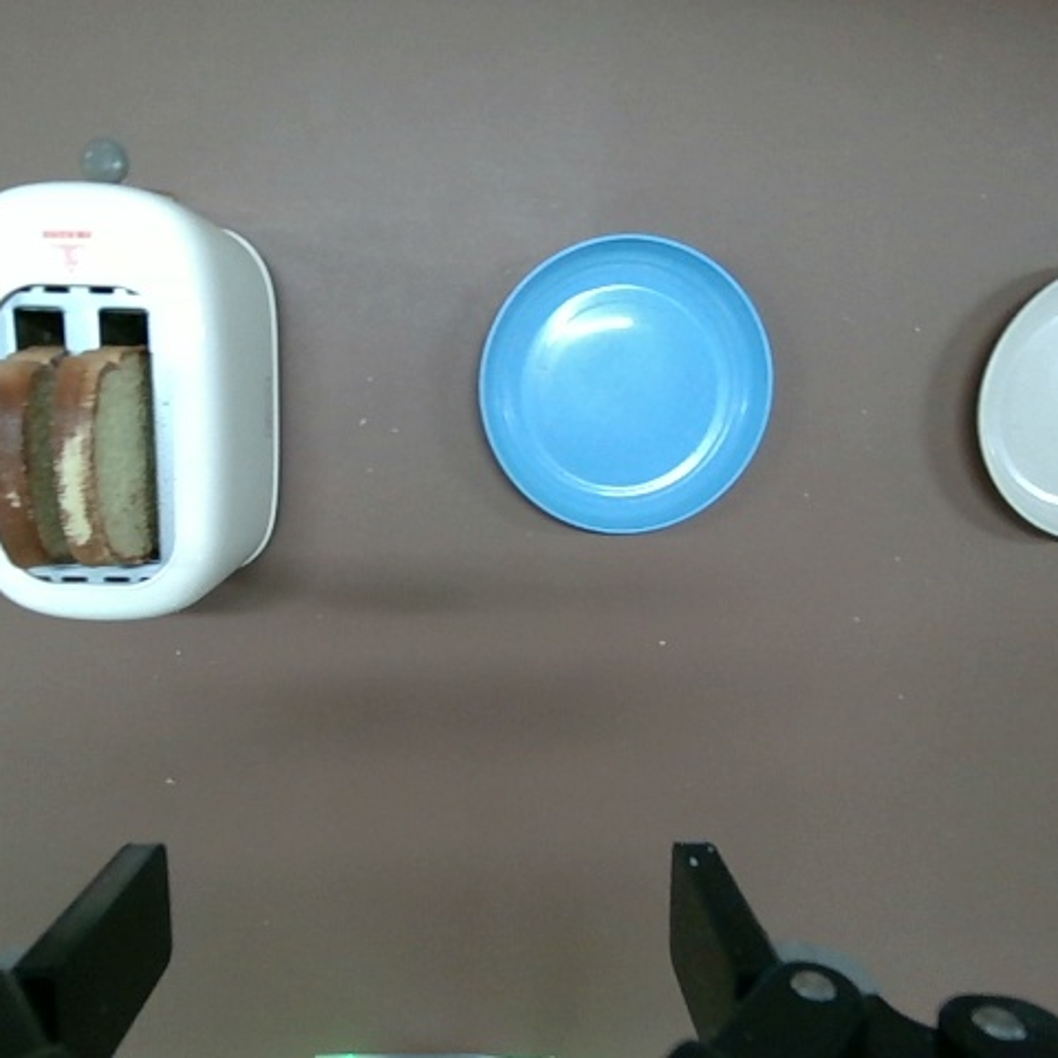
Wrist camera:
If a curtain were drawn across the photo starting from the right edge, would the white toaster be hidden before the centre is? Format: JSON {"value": "no"}
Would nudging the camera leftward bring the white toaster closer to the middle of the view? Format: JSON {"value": "yes"}
